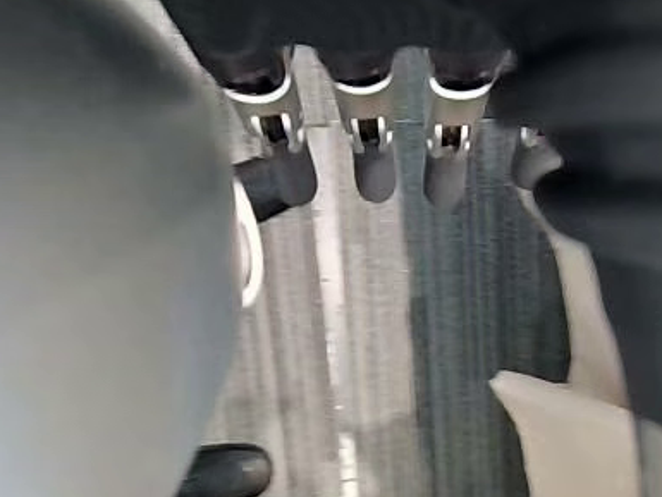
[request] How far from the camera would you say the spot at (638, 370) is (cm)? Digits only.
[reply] 6.2
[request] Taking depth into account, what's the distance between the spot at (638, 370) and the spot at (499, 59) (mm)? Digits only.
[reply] 79
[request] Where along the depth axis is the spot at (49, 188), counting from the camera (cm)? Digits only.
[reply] 12.8
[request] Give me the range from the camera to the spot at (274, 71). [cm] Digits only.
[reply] 12.0
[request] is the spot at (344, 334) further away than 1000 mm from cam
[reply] no
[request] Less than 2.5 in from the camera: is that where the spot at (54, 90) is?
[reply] no
